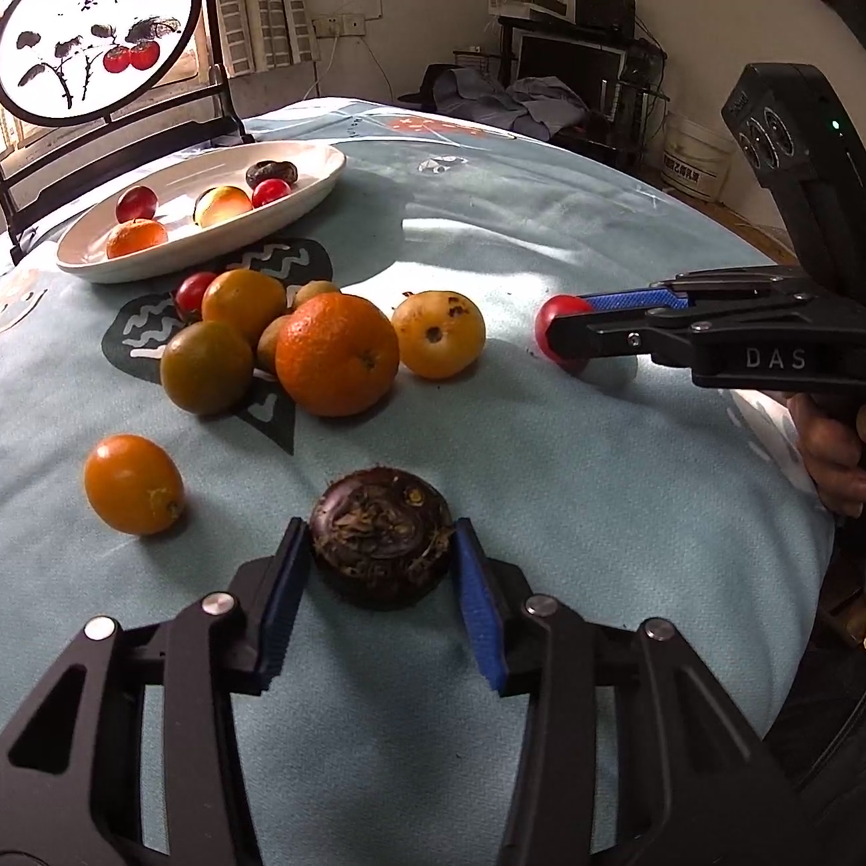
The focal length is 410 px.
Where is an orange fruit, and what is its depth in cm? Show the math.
Position in the image: (336, 353)
Edge pixels: (288, 393), (385, 318)
Apparent size = sqrt((385 - 288)^2 + (393 - 318)^2) = 123 px
Real size ≈ 4.3 cm
Depth = focal length * real size / apparent size = 410 * 4.3 / 123 = 14.3 cm
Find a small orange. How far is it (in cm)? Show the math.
Position in the image: (439, 329)
Edge pixels: (430, 291), (452, 376)
Apparent size = sqrt((452 - 430)^2 + (376 - 291)^2) = 88 px
Real size ≈ 3.5 cm
Depth = focal length * real size / apparent size = 410 * 3.5 / 88 = 16.3 cm
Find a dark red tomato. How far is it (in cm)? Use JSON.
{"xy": [576, 302], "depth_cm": 16.2}
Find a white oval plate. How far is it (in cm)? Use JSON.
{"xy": [176, 184], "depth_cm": 33.9}
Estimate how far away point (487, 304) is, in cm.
20.2
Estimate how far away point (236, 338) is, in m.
0.153
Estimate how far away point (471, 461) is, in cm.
14.4
